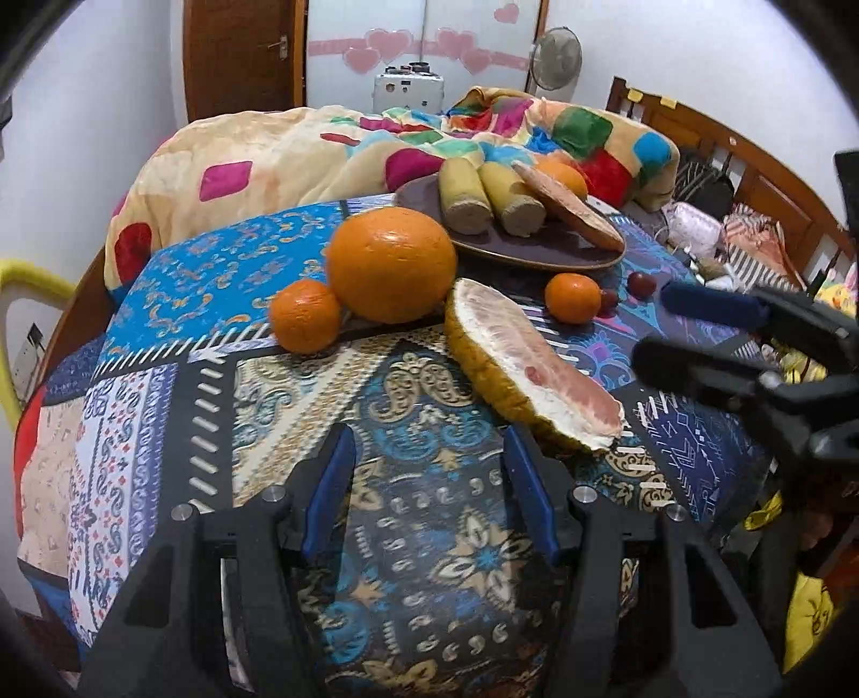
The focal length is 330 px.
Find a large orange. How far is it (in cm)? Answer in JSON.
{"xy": [392, 260], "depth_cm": 14.3}
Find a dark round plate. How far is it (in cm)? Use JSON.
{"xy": [553, 248], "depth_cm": 23.7}
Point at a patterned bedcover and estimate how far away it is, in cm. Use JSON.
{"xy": [436, 595], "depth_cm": 8.5}
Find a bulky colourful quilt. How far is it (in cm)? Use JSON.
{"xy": [231, 168], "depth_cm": 41.5}
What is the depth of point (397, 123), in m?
0.833
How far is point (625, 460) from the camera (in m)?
0.122
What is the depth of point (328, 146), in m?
0.474
